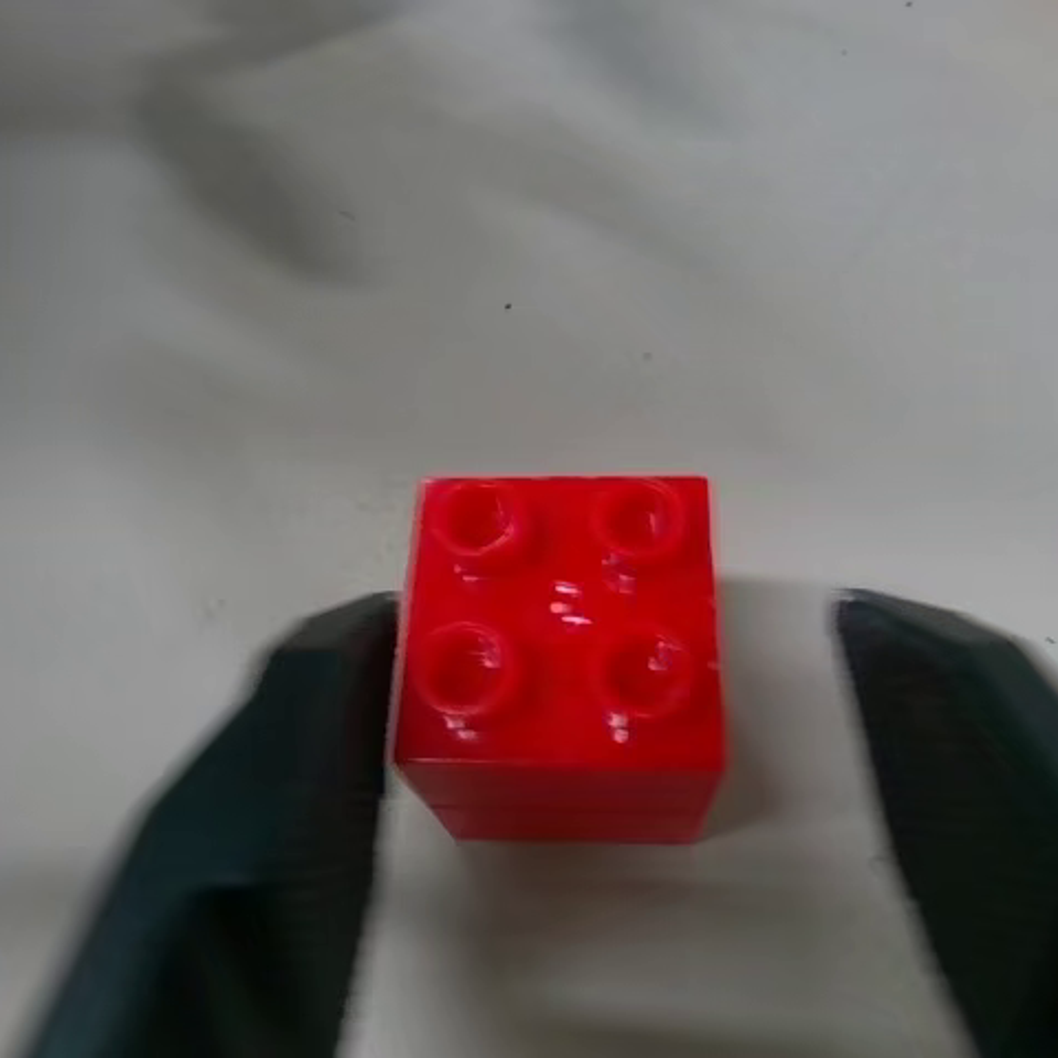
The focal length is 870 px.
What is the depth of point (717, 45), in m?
0.19
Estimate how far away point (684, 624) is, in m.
0.09
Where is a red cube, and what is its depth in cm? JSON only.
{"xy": [560, 717], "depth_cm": 8.5}
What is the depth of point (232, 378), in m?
0.15
